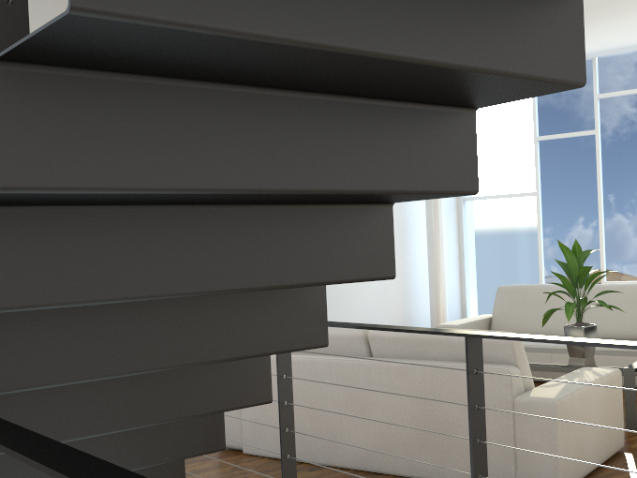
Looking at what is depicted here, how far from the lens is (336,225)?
1.72m

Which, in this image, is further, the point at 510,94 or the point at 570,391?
the point at 570,391

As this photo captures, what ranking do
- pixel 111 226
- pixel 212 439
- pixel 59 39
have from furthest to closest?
pixel 212 439 → pixel 111 226 → pixel 59 39

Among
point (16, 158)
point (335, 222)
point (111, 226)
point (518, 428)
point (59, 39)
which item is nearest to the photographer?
point (59, 39)

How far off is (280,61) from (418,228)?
617 centimetres

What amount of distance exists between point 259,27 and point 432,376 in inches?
89.6

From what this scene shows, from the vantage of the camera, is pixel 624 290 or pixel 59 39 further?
pixel 624 290

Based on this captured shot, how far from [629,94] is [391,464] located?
493cm

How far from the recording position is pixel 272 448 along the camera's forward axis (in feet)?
11.6

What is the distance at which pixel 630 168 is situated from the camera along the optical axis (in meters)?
7.02

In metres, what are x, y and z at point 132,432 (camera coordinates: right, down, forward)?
(-0.50, 0.52, 2.20)

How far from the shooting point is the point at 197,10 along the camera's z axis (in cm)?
95

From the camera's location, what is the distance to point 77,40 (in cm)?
97

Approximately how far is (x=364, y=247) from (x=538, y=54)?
58 cm

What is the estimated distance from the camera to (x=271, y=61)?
1128 mm

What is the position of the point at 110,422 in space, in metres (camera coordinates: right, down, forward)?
(-0.48, 0.42, 1.91)

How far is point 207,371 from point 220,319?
0.31 m

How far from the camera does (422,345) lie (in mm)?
3187

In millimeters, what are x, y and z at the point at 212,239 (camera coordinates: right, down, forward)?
(-195, 1, 1527)

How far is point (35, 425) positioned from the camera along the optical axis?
180cm

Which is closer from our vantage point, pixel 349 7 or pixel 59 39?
pixel 59 39

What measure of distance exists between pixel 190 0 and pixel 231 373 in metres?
1.32

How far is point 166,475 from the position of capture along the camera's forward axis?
2.53 metres
